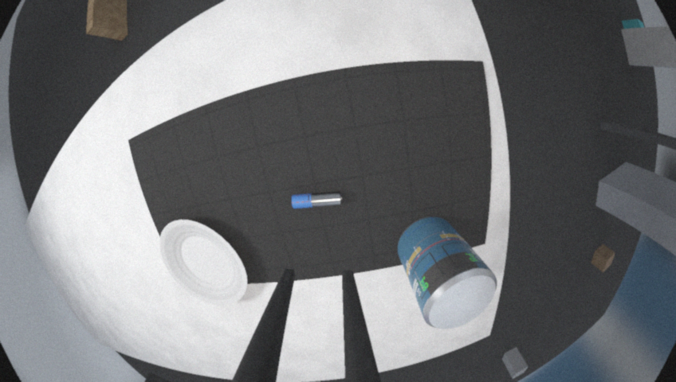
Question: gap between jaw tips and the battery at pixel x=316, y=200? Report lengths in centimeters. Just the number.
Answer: 11.0

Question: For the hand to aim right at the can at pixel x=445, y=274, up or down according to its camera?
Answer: down

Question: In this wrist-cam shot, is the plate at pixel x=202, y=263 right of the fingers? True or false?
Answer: false

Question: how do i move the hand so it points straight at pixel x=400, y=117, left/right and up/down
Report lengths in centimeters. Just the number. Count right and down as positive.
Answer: (+7.6, -8.8)

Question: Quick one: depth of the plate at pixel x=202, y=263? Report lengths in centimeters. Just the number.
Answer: 27.1

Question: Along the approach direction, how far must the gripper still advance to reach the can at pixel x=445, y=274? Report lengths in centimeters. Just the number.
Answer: 2.5

